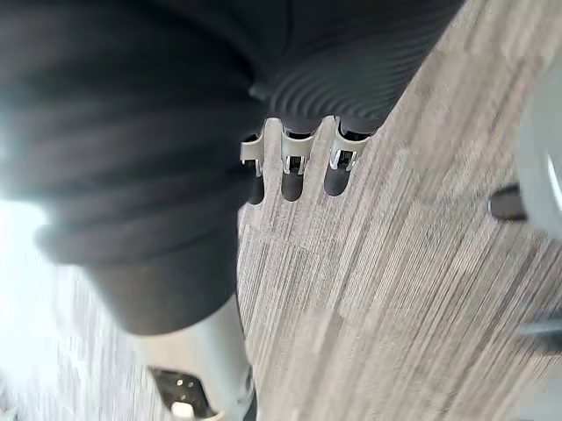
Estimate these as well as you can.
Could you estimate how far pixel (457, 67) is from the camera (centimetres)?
47.6

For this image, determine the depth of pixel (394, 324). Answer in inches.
23.9

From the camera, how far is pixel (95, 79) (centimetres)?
3.7

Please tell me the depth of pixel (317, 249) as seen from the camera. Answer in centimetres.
68.1

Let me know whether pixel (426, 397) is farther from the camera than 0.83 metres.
No

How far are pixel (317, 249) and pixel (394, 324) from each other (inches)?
9.6

